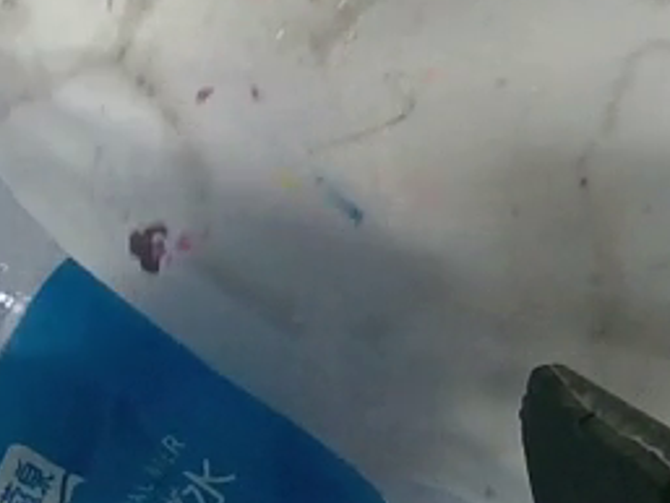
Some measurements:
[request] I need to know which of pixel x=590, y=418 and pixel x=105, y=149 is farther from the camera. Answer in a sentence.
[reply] Between pixel x=590, y=418 and pixel x=105, y=149, the more distant from the lens is pixel x=105, y=149.
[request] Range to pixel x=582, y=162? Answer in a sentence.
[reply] Relative to the camera, pixel x=582, y=162 sits at a depth of 15.6 centimetres.
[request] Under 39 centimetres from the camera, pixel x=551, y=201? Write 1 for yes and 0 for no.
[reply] 1
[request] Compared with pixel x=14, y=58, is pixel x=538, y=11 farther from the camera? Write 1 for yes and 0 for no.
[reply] 0
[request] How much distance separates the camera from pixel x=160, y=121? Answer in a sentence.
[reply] Looking through the camera, pixel x=160, y=121 is about 17.0 centimetres away.
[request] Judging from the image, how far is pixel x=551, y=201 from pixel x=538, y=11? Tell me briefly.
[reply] Straight-line distance, pixel x=551, y=201 to pixel x=538, y=11: 2.9 centimetres.
